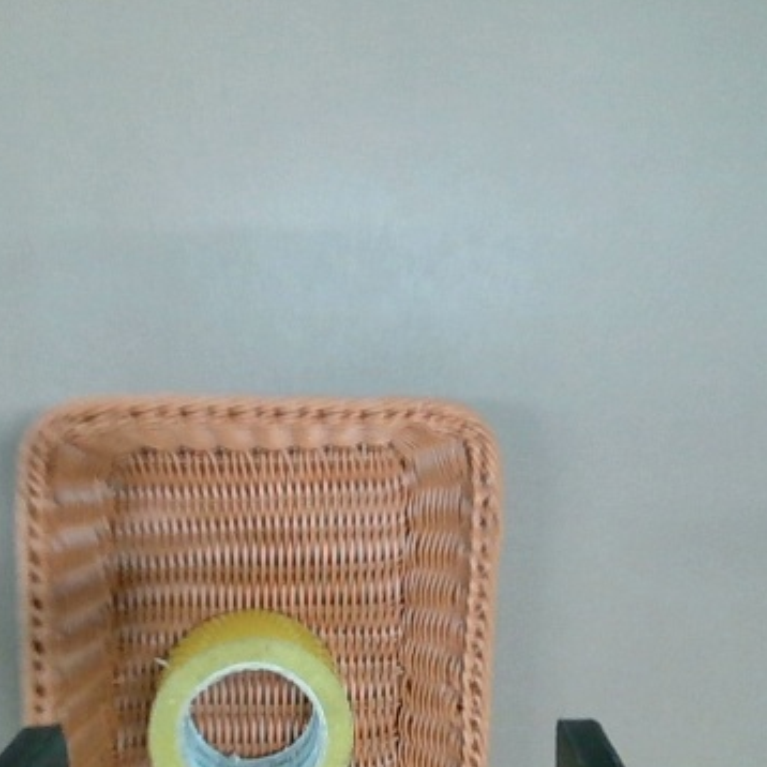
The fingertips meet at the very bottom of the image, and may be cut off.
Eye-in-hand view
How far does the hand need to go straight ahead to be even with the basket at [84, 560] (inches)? approx. 10.7 inches
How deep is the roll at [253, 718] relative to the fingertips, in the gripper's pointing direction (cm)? approx. 30.5 centimeters
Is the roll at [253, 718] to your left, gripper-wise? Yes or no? yes
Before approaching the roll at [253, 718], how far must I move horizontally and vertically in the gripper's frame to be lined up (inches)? left by 2.1 inches / down by 5.6 inches
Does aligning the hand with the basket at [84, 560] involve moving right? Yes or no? no
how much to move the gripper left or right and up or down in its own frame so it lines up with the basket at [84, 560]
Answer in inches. left by 5.4 inches / down by 1.5 inches
